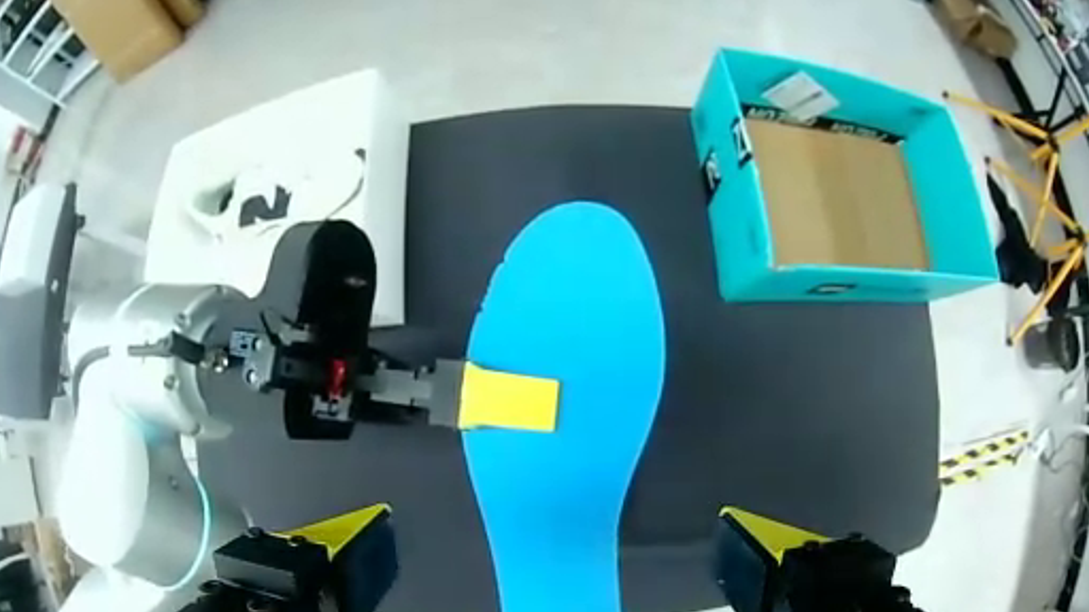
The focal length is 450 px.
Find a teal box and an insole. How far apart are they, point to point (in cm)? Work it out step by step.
Teal box: pixel (879, 111), depth ≈ 47.5 cm
Insole: pixel (571, 313), depth ≈ 19.7 cm
Gap in the image plane ≈ 59.2 cm
Depth gap = 47.5 - 19.7 = 27.8 cm
Total distance = sqrt(gap in the image plane^2 + depth gap^2) = sqrt(59.2^2 + 27.8^2) = 65.4 cm
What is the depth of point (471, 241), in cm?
56.4
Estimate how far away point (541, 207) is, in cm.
56.6
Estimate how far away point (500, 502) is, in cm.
19.2
